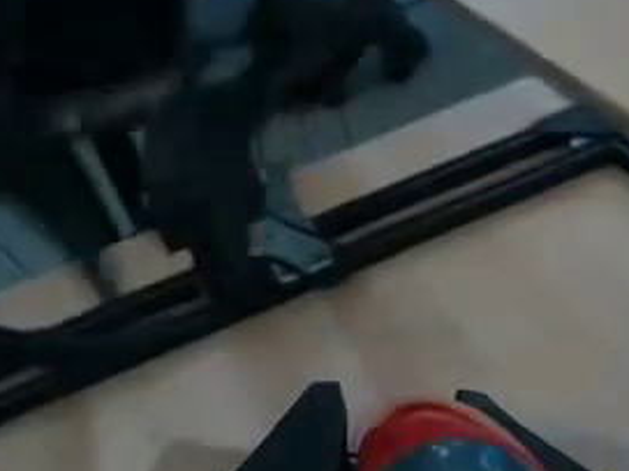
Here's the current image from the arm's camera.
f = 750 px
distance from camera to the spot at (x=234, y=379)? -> Close to 60.9 centimetres.
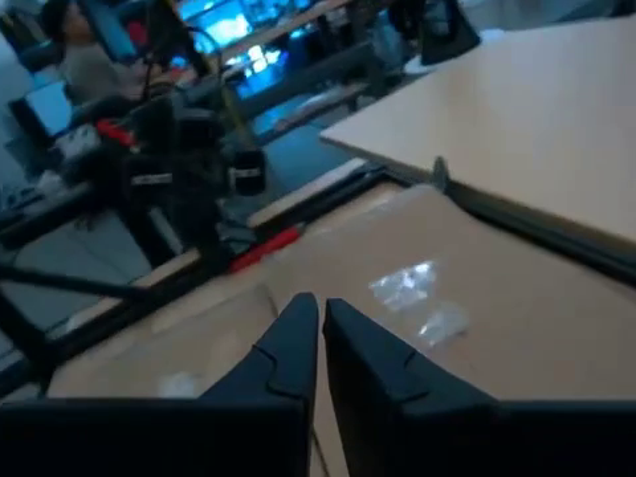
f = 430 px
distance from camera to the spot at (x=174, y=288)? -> Close to 79.2 centimetres.
